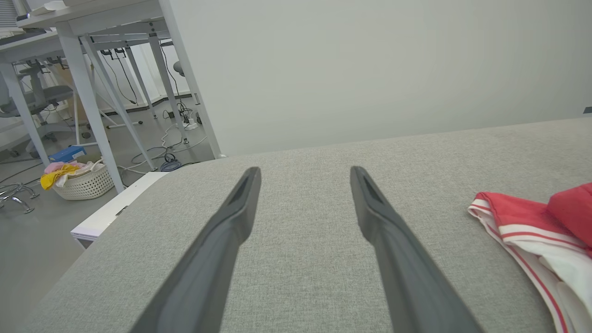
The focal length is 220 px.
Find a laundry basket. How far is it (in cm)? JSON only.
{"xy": [83, 181], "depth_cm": 107.8}
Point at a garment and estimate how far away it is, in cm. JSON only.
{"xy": [545, 231], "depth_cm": 20.0}
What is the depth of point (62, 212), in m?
1.111
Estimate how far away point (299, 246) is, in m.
0.252
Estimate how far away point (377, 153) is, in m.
0.398
